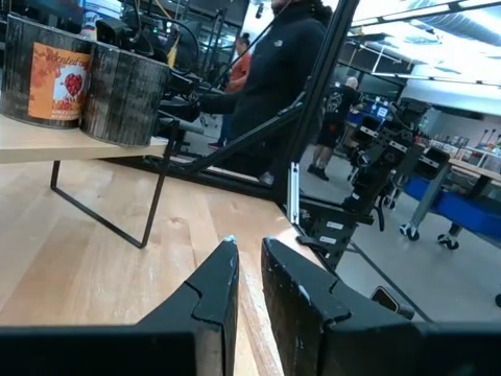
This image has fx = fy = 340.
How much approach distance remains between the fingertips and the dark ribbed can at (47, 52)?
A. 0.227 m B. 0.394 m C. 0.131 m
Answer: A.
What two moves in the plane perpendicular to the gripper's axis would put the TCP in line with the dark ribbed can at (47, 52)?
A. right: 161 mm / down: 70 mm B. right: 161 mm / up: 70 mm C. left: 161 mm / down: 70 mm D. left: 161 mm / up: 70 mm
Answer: D.
